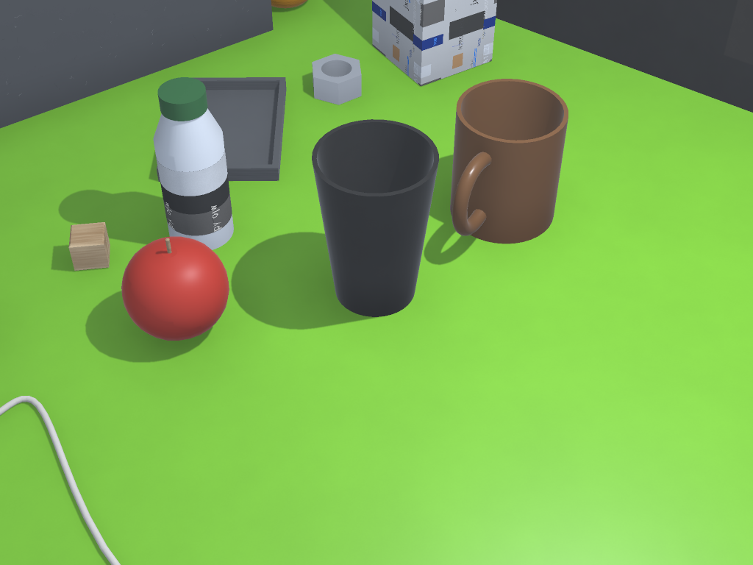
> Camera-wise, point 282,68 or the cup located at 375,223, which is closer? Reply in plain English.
The cup located at 375,223 is nearer the lens.
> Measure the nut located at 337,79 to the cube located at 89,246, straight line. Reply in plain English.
The distance is about 25.7 cm.
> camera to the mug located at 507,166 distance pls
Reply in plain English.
Depth: 71.2 cm.
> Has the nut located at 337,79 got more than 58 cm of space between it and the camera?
yes
